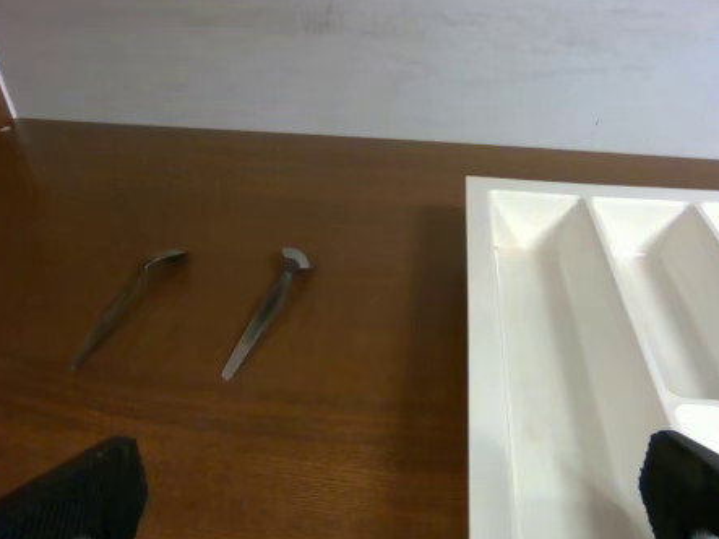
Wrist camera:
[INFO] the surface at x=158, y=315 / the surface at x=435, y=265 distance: 20.5 centimetres.
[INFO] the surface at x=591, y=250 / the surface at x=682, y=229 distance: 8.2 centimetres.
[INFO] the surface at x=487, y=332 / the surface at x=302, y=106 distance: 42.2 centimetres.
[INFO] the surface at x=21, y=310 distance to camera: 38.4 centimetres.
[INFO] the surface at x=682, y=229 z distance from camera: 38.2 centimetres.
